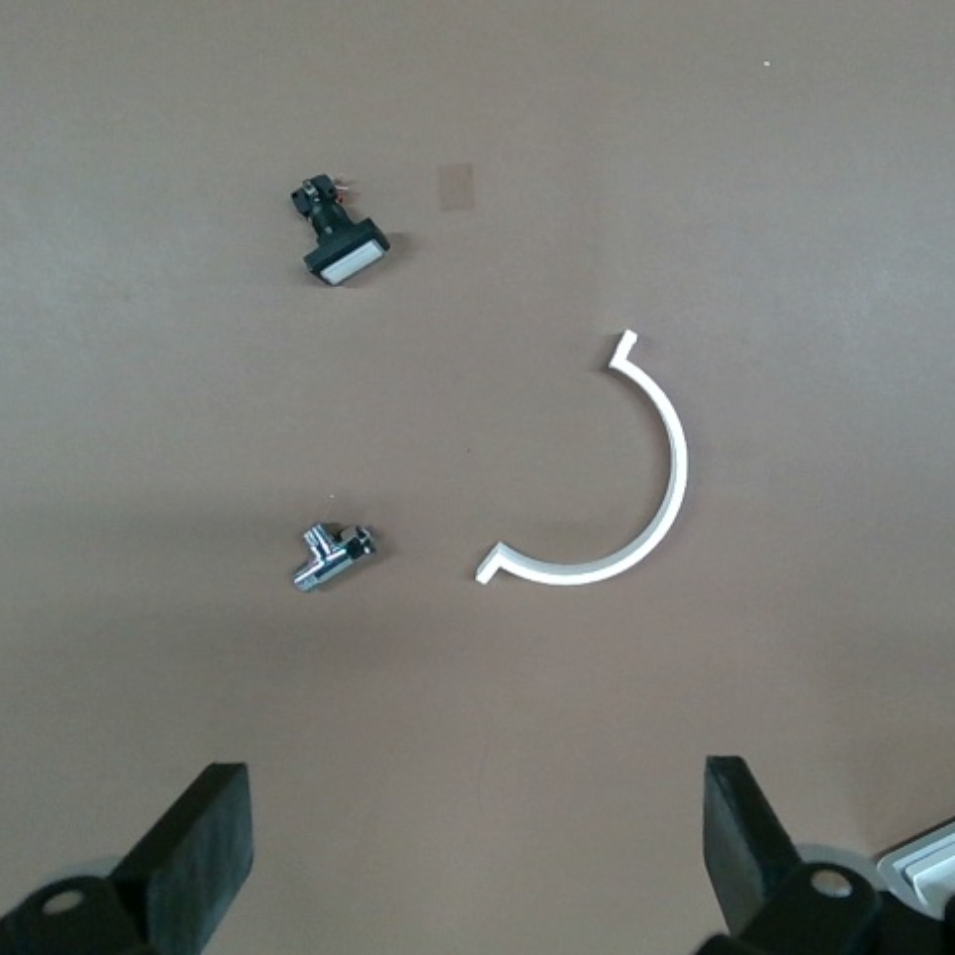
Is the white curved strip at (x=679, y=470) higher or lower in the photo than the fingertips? Higher.
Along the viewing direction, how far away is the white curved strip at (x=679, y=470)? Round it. About 51 cm.
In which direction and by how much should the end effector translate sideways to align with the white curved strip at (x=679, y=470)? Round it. Right: 11 cm.
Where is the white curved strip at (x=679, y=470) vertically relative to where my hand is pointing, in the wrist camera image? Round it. Up: 4 cm.
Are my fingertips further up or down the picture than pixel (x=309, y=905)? Up.
